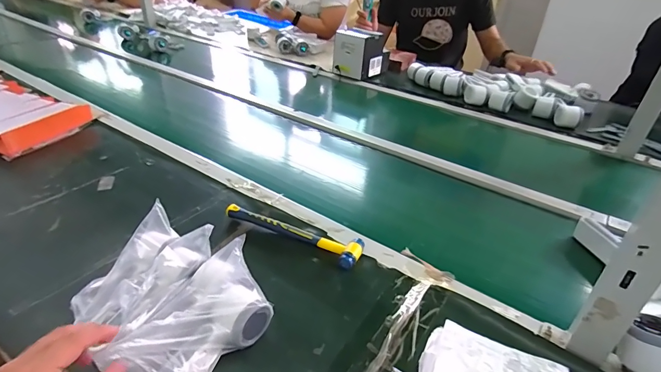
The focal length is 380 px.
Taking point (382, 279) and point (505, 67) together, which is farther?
point (505, 67)

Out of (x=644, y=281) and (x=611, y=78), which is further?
(x=611, y=78)

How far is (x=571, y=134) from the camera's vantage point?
3.433ft

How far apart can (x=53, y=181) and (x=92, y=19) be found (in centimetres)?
154.6

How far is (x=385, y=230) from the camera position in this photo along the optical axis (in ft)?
2.21

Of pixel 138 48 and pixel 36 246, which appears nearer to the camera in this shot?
pixel 36 246

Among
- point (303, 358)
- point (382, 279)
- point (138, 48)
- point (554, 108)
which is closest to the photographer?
point (303, 358)

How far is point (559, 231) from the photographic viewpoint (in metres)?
0.71

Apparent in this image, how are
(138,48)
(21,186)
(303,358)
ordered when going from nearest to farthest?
(303,358) → (21,186) → (138,48)

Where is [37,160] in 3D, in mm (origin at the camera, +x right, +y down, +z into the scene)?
(-626, -55, 819)

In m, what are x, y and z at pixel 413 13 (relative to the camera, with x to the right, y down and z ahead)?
(0.338, -0.703, 1.564)

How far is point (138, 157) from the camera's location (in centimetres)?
83.7

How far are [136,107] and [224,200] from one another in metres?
1.32

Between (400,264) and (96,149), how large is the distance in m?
0.72

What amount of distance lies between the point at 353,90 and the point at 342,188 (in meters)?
0.69

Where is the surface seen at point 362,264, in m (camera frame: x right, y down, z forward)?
(0.049, 0.120, 0.589)

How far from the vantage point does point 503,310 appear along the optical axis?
538 mm

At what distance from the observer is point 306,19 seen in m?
1.81

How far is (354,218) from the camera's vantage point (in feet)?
2.29

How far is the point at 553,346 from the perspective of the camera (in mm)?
477

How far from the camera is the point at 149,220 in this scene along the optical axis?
528 mm

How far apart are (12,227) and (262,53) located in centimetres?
119.1

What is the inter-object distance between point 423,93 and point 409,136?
25.52 inches
